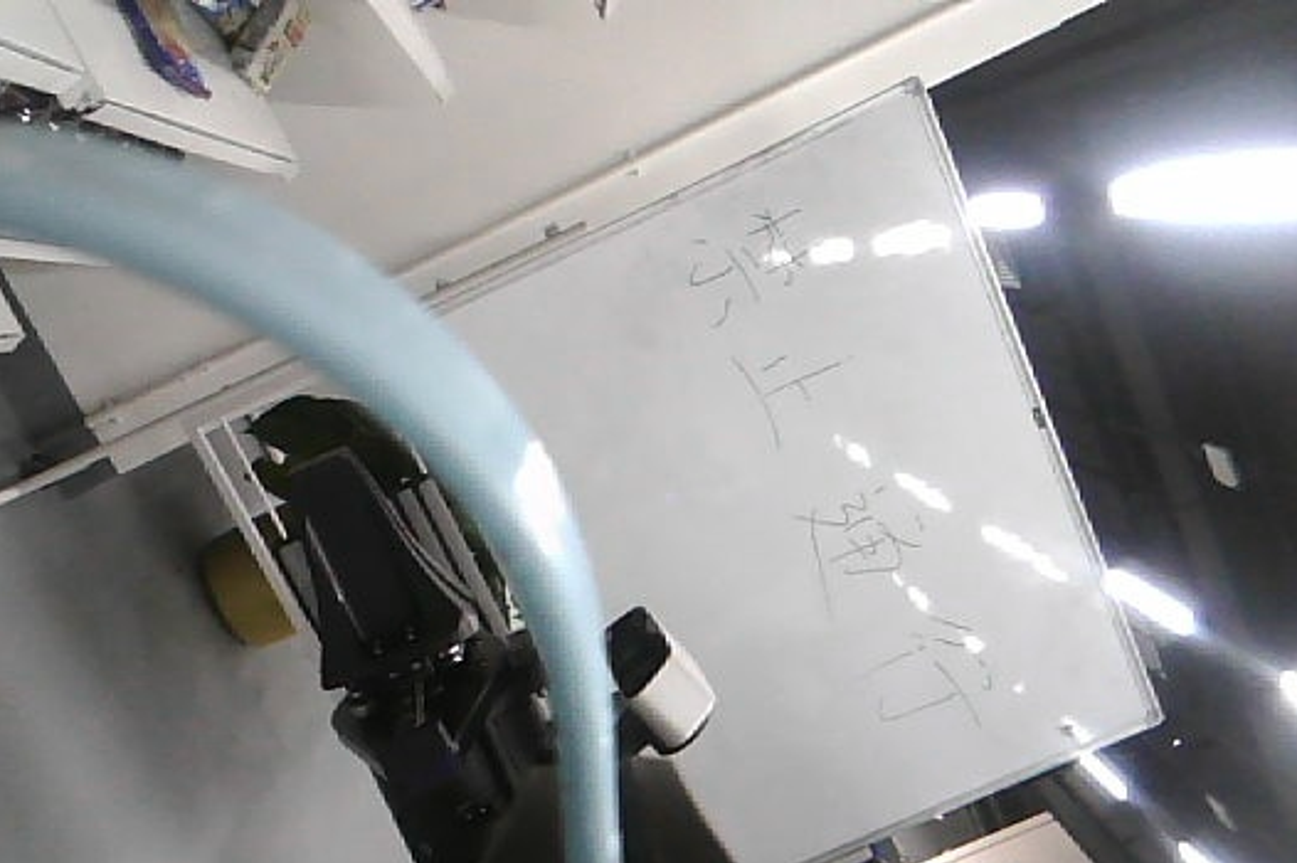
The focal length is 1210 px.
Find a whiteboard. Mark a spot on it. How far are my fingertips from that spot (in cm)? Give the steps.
Where the fingertips would meet: at (597, 844), depth ~ 12.0 cm
Whiteboard: at (770, 380), depth ~ 195.6 cm
Ahead = object depth - fingertip depth = 195.6 - 12.0 = 183.6 cm
Right of the fingertips ~ 28.2 cm
Down from the fingertips ~ -28.9 cm
Total distance = sqrt(ahead**2 + right**2 + down**2) = sqrt(183.6**2 + 28.2**2 + (-28.9)**2) = 188.0 cm
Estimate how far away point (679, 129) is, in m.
2.178
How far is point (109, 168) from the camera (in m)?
0.065
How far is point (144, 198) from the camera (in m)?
0.064
